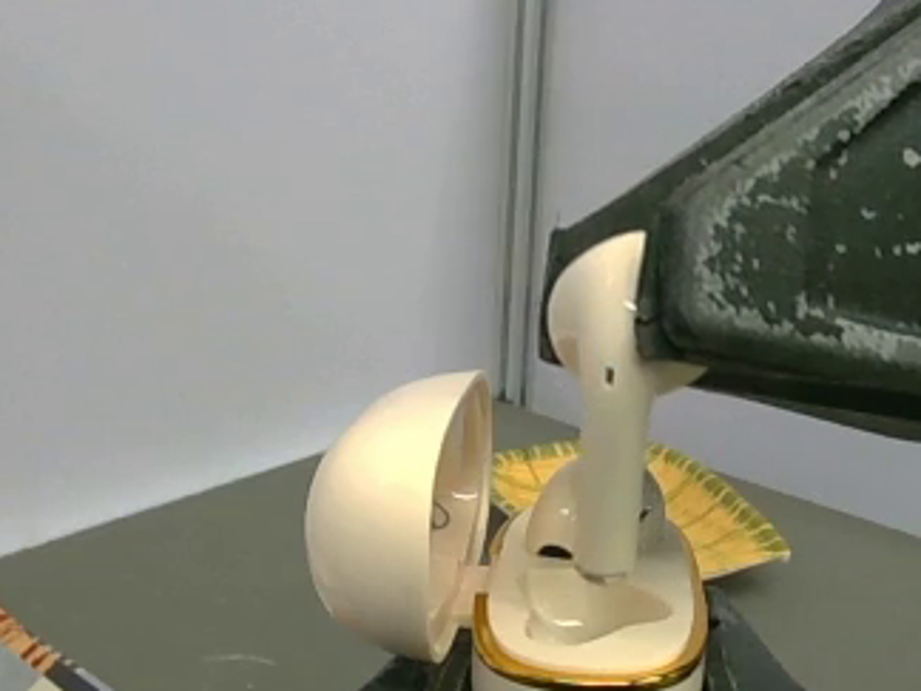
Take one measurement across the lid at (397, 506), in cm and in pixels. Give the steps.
True span: about 2.6 cm
Endpoints: (391, 650), (403, 389)
Apparent span = sqrt((403 - 391)^2 + (650 - 389)^2) = 261 px
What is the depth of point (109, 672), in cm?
58.3
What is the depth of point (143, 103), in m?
0.720
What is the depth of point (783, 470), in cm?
93.2
